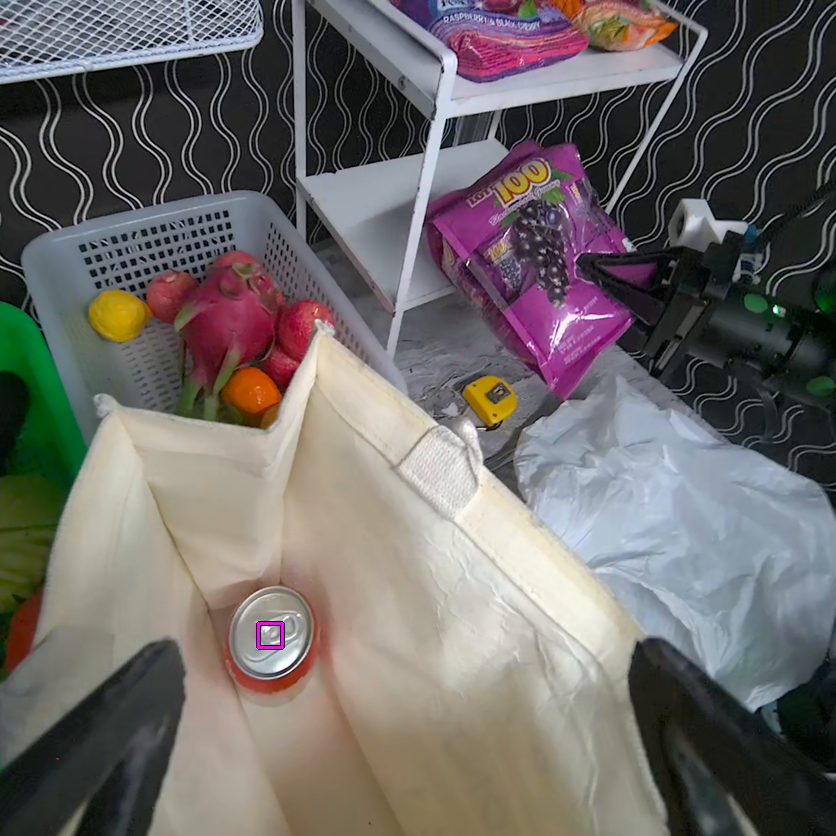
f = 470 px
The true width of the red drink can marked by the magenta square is 6 cm.
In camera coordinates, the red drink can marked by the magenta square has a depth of 32 cm.
